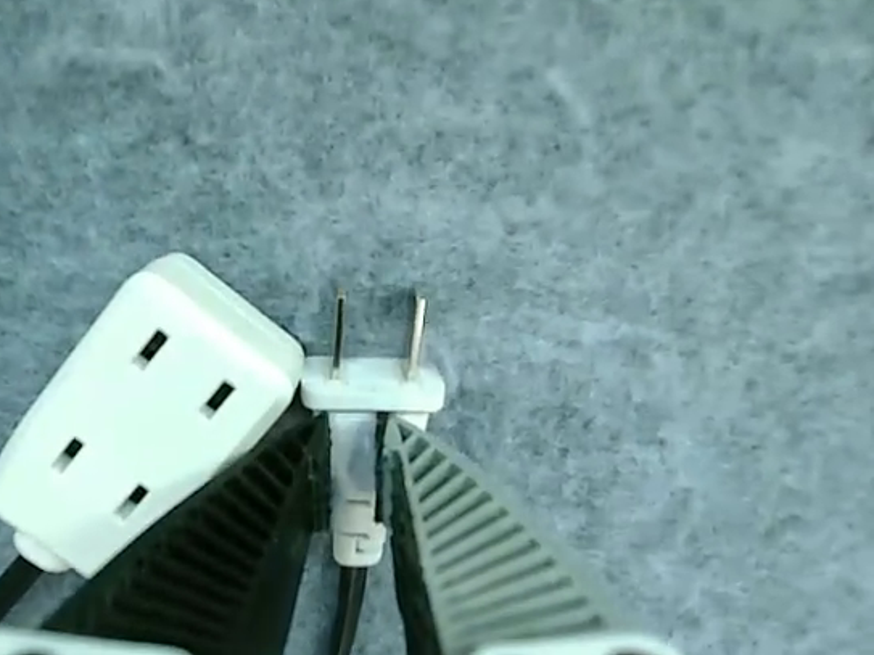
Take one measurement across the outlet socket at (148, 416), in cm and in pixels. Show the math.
Real size ≈ 5.4 cm
Endpoints: (33, 562), (242, 299)
Size in pixels = sqrt((242 - 33)^2 + (562 - 299)^2) = 336 px
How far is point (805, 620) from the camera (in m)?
0.146
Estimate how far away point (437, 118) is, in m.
0.111
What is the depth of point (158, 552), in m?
0.092
